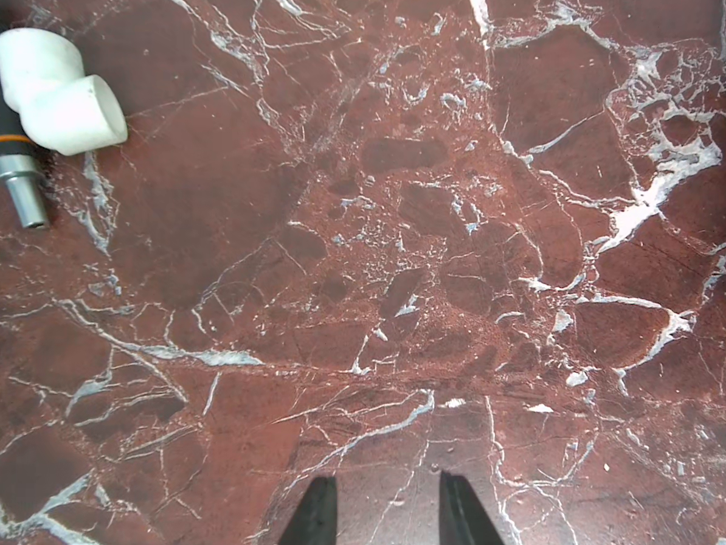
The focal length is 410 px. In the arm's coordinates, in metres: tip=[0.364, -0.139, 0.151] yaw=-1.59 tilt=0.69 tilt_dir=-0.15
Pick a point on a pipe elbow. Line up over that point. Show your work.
Pipe elbow: at (58, 94)
Spot straight below the gripper: (360, 413)
Gap right in the image ≈ -0.160 m
Gap up in the image ≈ 0.154 m
Image right, in the arm's axes = (cos(yaw), sin(yaw)) = (cos(-1.59), sin(-1.59)) = (-0.019, -1.000)
Image up, in the arm's axes = (-sin(yaw), cos(yaw)) = (1.000, -0.019)
Move = gap right · image right + gap up · image up = -0.160 · (-0.019, -1.000) + 0.154 · (1.000, -0.019) = (0.157, 0.157) m
Goal = tip + move = (0.364, -0.139) + (0.157, 0.157) = (0.521, 0.018) m
Distance to move = √(0.157² + 0.157²) = 0.222 m
Lined up already (within 0.02 m)? 0.222 ≥ 0.02, so no
